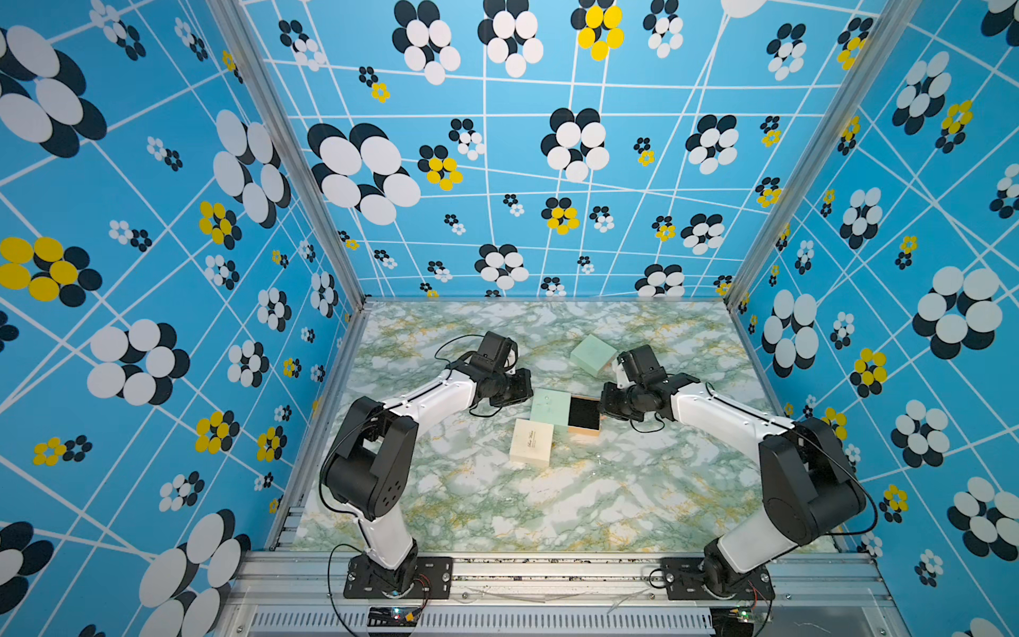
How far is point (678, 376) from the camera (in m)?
0.691
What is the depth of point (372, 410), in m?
0.500
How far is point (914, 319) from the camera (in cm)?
69.6
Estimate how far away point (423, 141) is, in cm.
91.1
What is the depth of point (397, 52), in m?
0.769
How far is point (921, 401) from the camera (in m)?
0.680
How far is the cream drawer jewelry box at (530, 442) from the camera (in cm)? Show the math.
Endpoints: (528, 465), (532, 420)
True span: about 10.2 cm
Span in the image = sqrt((532 - 528)^2 + (465 - 420)^2) = 45 px
Focal length: about 390 px
Distance from the camera = focal length * true span / span in the image = 390 * 10.2 / 45 = 88.4 cm
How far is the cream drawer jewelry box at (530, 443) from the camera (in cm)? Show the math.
Endpoints: (510, 441), (550, 445)
True span: about 9.3 cm
Span in the image = sqrt((550 - 510)^2 + (445 - 441)^2) = 40 px
Distance from the camera = focal length * true span / span in the image = 390 * 9.3 / 40 = 90.7 cm
